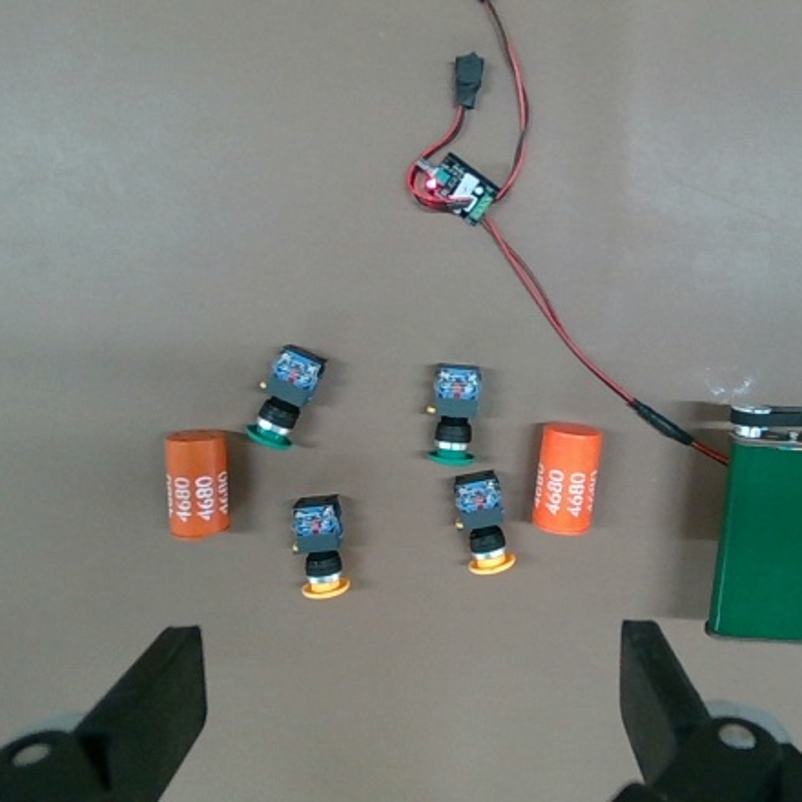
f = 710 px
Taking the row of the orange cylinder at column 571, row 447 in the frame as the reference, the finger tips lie below it.
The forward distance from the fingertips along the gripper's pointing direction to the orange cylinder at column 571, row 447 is 0.375 meters.
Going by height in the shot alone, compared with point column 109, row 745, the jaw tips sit higher.
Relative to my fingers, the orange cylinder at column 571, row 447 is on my right.
